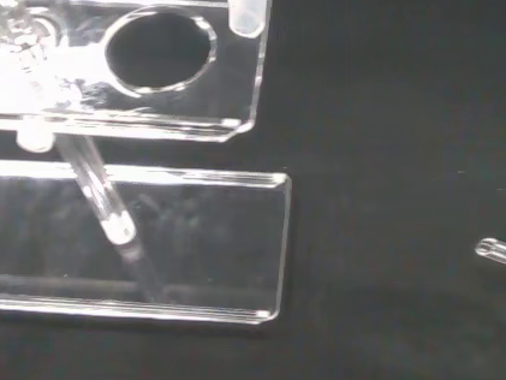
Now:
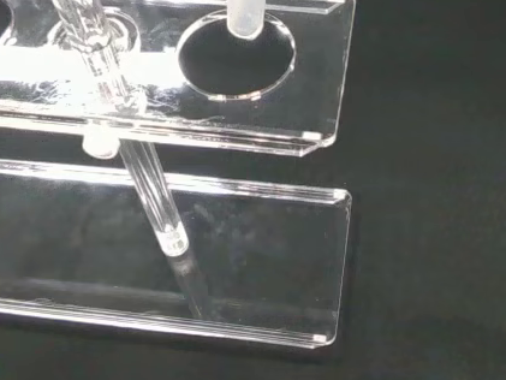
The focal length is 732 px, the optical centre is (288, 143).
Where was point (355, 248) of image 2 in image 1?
[295, 228]
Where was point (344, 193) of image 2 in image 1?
[283, 176]
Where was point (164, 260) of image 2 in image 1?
[111, 248]
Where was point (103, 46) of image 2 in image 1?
[31, 45]
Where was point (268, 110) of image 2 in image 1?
[191, 99]
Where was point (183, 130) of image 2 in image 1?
[110, 122]
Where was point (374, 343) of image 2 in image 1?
[314, 316]
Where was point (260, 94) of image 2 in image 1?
[183, 85]
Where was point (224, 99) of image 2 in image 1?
[149, 91]
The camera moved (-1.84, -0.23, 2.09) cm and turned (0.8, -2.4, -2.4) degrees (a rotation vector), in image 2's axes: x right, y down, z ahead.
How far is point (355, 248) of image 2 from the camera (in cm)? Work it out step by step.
Match in image 1: (295, 228)
Lens distortion: small
Corrected for the turn = (295, 228) rotated by (-0.8, 2.4, 2.4) degrees = (322, 239)
Shift in x = 322 - 355 = -33 px
Pixels from centre = 322 - 288 = 34 px
Depth = (focal length × move right - pixels from centre × move ahead) / shift = (732 × (-1.84) - 34 × 2.09) / (-33) = (-1346.88 - 71.06) / (-33) = -1417.94 / (-33) = 43.0 cm
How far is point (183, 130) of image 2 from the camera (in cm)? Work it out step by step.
Match in image 1: (110, 122)
Lens distortion: small
Corrected for the turn = (110, 122) rotated by (-0.8, 2.4, 2.4) degrees = (143, 126)
Shift in x = 143 - 183 = -40 px
Pixels from centre = 143 - 288 = -145 px
Depth = (focal length × move right - pixels from centre × move ahead) / shift = (732 × (-1.84) - (-145) × 2.09) / (-40) = (-1346.88 - (-303.05)) / (-40) = -1043.83 / (-40) = 26.1 cm
